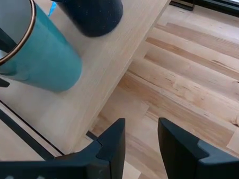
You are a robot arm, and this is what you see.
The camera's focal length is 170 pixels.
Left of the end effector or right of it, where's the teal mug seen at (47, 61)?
Confirmed: left.

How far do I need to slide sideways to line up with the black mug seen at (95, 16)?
5.7cm to the left, roughly.

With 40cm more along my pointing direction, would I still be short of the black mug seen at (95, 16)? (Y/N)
N.

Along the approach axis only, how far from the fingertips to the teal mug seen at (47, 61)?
10.8cm.

